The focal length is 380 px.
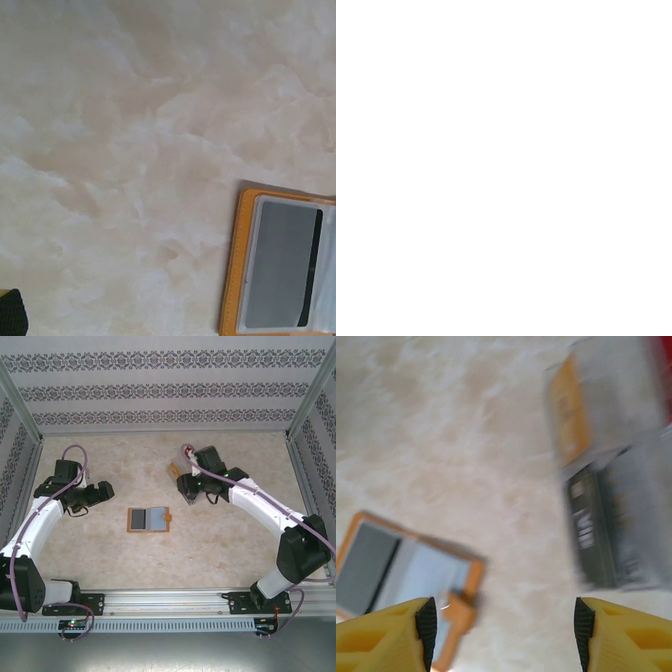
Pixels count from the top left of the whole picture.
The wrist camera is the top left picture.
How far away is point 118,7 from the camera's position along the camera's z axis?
22.4 cm

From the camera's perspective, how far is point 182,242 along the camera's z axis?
0.784ft

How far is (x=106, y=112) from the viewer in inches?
8.77

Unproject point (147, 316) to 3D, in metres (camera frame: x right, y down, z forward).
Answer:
(-0.013, 0.092, 0.232)

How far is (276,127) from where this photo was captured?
0.260 m

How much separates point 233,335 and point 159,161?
126 millimetres

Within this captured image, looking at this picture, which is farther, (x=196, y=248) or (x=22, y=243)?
(x=196, y=248)

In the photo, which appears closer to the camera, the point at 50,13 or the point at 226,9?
the point at 50,13

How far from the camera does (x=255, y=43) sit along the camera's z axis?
253mm

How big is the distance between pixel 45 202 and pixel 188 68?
118 mm

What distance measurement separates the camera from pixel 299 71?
26.5 centimetres

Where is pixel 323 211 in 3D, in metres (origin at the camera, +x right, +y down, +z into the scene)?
(0.114, 0.032, 0.265)

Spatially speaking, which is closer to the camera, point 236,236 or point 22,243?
point 22,243

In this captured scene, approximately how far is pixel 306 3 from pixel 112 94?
0.526 feet

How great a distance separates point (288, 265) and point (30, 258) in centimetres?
16.5

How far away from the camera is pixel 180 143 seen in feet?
0.780

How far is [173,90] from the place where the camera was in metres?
0.236

